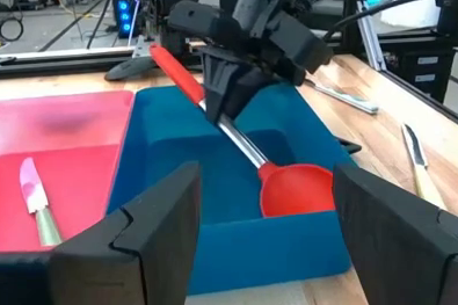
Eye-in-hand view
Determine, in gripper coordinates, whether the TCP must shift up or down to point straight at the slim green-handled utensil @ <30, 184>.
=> down
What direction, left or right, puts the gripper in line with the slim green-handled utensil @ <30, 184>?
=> left
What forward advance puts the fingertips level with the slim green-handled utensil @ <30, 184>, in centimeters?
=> roughly 25.2cm
